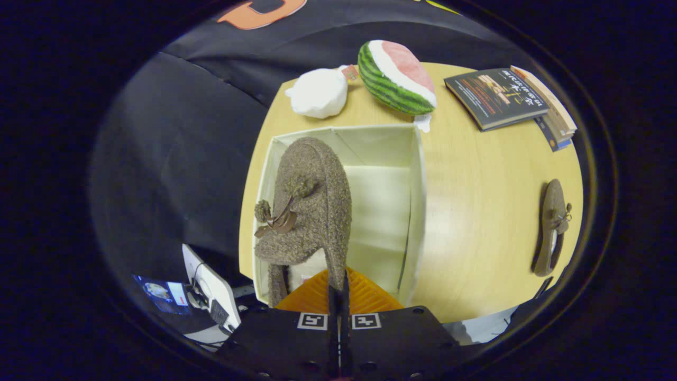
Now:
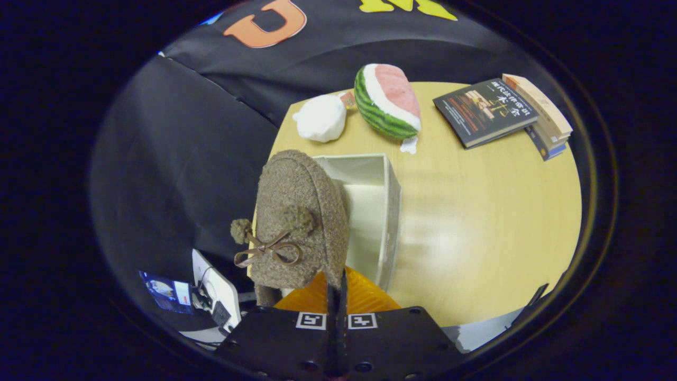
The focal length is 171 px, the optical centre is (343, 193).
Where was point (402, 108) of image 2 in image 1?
[416, 82]
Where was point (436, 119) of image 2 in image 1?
[449, 99]
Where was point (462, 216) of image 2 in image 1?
[481, 202]
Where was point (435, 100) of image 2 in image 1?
[446, 80]
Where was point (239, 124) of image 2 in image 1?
[226, 106]
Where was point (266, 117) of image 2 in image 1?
[256, 99]
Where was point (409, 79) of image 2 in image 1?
[417, 58]
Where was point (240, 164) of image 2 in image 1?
[228, 150]
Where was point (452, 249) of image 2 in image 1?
[471, 239]
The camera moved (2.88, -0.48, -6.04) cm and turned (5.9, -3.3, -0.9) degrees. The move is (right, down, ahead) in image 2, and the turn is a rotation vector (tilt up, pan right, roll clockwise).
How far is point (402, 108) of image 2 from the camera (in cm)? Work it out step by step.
Same point in image 1: (416, 82)
Lens distortion: too large to triangulate
Estimated depth ≈ 29.7 cm
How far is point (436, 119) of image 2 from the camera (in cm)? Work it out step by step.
Same point in image 1: (449, 99)
Lens distortion: too large to triangulate
Estimated depth ≈ 36.9 cm
